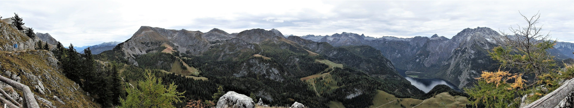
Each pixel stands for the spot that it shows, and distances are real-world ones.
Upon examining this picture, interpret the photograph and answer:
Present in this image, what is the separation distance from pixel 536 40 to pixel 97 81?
237 feet

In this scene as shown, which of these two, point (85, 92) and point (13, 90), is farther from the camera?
point (85, 92)

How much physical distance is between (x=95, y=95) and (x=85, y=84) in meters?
3.24

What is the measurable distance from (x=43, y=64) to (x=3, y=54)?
8513mm

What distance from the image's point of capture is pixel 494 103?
73.6 ft

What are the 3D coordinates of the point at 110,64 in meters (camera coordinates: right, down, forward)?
(-52.30, 3.15, 59.38)

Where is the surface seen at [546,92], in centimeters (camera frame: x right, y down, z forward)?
(2163, 323, 1670)

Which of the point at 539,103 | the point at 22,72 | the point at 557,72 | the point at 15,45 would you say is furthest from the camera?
the point at 15,45

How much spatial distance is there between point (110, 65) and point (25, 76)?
23173 millimetres

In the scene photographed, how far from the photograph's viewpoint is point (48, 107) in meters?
27.1

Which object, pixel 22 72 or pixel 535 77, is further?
pixel 22 72

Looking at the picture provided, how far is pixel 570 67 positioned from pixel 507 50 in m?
5.94

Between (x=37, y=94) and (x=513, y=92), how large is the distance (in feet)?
194

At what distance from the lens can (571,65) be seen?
1639 cm

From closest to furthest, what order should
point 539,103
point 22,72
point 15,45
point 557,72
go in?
point 539,103
point 557,72
point 22,72
point 15,45

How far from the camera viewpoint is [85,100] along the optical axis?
3988 cm

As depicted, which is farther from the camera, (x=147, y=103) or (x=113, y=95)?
(x=113, y=95)

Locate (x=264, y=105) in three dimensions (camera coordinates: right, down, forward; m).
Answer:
(-4.05, 9.12, 35.94)

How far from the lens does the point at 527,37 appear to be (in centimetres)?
1967

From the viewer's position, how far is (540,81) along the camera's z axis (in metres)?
18.2

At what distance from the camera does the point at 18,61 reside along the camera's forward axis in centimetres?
3319

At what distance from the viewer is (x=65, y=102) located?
32406 mm

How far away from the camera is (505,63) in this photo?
21.3 meters
